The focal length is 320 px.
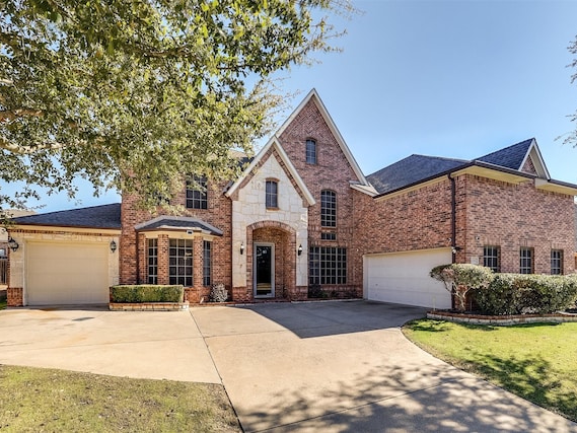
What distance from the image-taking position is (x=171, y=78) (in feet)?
17.8

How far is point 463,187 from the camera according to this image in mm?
11158

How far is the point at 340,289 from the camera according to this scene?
16555 mm

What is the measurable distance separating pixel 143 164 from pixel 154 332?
435 centimetres

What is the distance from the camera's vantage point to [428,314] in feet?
34.4

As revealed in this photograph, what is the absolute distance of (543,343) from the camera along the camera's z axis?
7.48m

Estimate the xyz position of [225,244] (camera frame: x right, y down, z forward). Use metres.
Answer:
(-2.84, 1.29, 14.54)

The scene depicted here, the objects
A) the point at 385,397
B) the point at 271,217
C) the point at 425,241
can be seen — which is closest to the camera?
the point at 385,397

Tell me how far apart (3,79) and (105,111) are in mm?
1529

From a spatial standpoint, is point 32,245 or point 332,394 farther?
point 32,245

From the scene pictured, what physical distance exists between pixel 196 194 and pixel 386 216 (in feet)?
28.9

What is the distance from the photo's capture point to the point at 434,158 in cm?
1793

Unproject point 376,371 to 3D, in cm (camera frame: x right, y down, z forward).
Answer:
(154, 270, 556)

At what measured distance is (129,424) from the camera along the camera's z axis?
3631 millimetres

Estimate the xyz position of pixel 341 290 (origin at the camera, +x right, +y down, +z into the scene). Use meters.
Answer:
(2.75, 3.84, 16.57)

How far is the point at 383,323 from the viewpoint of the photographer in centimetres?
950

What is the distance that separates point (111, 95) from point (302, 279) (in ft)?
37.9

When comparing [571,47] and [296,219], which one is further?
[296,219]

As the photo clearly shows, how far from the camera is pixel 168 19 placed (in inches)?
189

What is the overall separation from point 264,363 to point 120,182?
5.56 meters

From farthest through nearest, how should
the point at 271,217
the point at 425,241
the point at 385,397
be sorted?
1. the point at 271,217
2. the point at 425,241
3. the point at 385,397

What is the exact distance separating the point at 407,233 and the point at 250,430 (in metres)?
11.4
